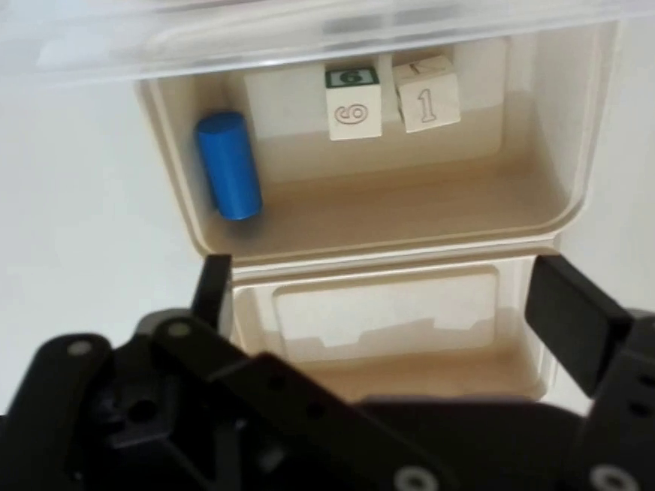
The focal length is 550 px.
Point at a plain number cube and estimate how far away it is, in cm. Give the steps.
Location: (428, 106)
Endpoints: (421, 60), (436, 127)
Size in the image = √((436 − 421)² + (127 − 60)²) = 69 px
Real size ≈ 4.2 cm
Depth = focal length × real size ÷ size in the image = 550 × 4.2 ÷ 69 = 33.5 cm
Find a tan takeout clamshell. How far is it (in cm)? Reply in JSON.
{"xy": [428, 209], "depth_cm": 36.3}
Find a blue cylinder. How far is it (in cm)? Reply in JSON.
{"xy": [230, 166], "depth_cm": 33.9}
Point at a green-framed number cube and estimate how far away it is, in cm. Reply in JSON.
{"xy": [353, 114], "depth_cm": 33.3}
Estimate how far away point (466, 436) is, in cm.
8.7
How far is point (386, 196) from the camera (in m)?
0.37
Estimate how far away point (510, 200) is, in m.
0.36
